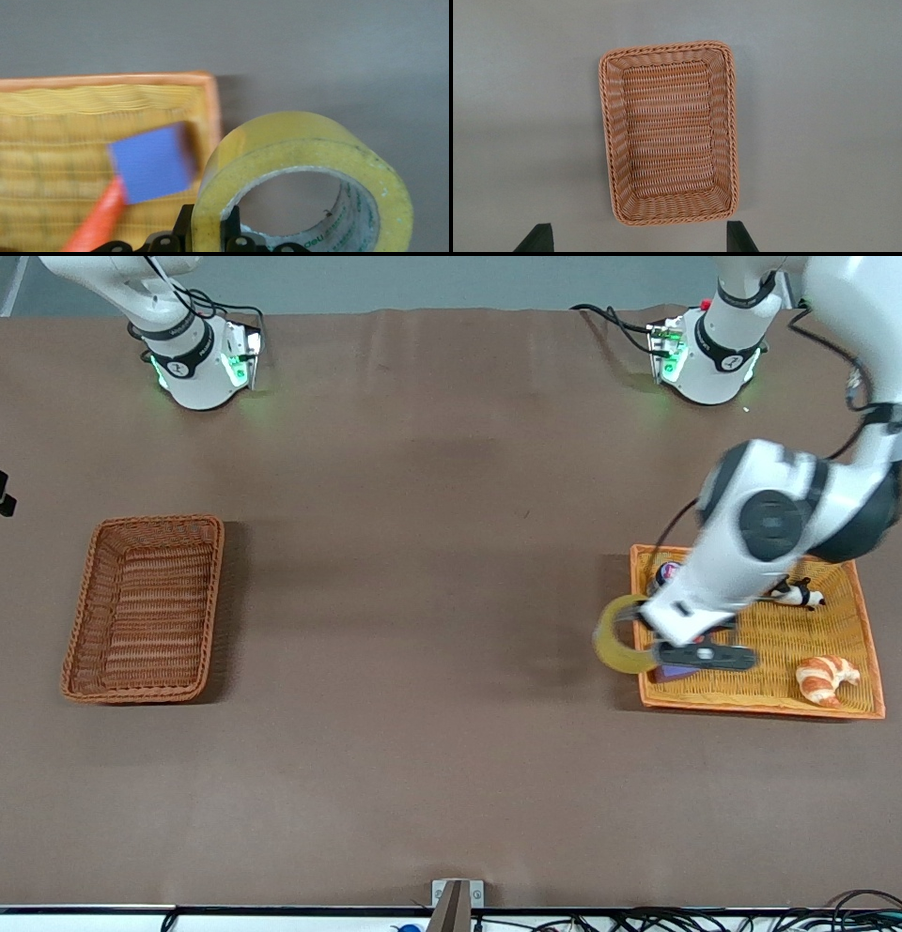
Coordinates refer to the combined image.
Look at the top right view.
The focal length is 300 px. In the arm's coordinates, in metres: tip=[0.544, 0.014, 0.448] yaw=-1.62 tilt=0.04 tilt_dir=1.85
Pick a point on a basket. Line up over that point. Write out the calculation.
Basket: pixel (670, 142)
Going straight down, the gripper lands at: (661, 121)
Error right in the image ≈ 0.018 m
Error up in the image ≈ -0.045 m
Image right, in the arm's axes = (cos(yaw), sin(yaw)) = (cos(-1.62), sin(-1.62)) = (-0.049, -0.999)
Image up, in the arm's axes = (-sin(yaw), cos(yaw)) = (0.999, -0.049)
Move = error right * image right + error up * image up = 0.018 * (-0.049, -0.999) + (-0.045) * (0.999, -0.049) = (-0.046, -0.016) m
Target = tip + move = (0.544, 0.014) + (-0.046, -0.016) = (0.498, -0.002) m
Length of the move = sqrt((-0.046)^2 + (-0.016)^2) = 0.049 m
Already lined up (within 0.02 m)? 0.049 >= 0.02, so no
